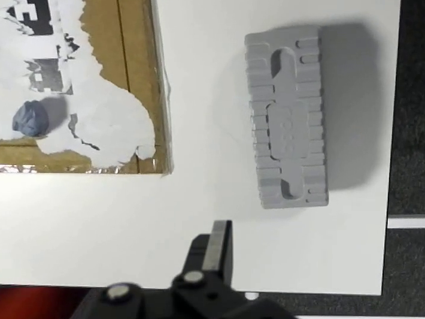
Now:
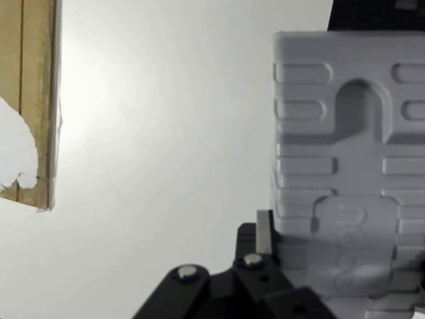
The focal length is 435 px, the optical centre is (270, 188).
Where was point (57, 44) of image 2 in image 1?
[154, 18]
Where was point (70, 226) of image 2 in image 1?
[192, 183]
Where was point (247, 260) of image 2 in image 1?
on the gripper
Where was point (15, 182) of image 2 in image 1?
[133, 156]
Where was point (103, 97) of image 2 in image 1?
[207, 56]
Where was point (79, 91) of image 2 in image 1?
[183, 56]
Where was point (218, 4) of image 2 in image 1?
out of view
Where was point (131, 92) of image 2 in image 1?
[234, 45]
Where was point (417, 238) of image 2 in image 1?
moved
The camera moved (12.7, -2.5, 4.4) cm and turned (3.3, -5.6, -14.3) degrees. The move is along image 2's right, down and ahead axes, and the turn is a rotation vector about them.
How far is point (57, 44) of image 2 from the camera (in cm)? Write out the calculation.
Match in image 1: (154, 18)
Lens distortion: small
Without the rotation = (154, 18) rotated by (-3.3, 5.6, 14.3) degrees = (241, 31)
Shift in x = 241 - 57 = 184 px
Pixels from centre = 241 - 270 = -29 px
Depth = (focal length × move right - pixels from centre × move ahead) / shift = (435 × 12.7 - (-29) × 4.4) / 184 = (5524.5 - (-127.6)) / 184 = 5652.1 / 184 = 30.7 cm
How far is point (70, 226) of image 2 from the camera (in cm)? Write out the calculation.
Match in image 1: (192, 183)
Lens distortion: small
Without the rotation = (192, 183) rotated by (-3.3, 5.6, 14.3) degrees = (235, 194)
Shift in x = 235 - 70 = 165 px
Pixels from centre = 235 - 270 = -35 px
Depth = (focal length × move right - pixels from centre × move ahead) / shift = (435 × 12.7 - (-35) × 4.4) / 165 = (5524.5 - (-154)) / 165 = 5678.5 / 165 = 34.4 cm
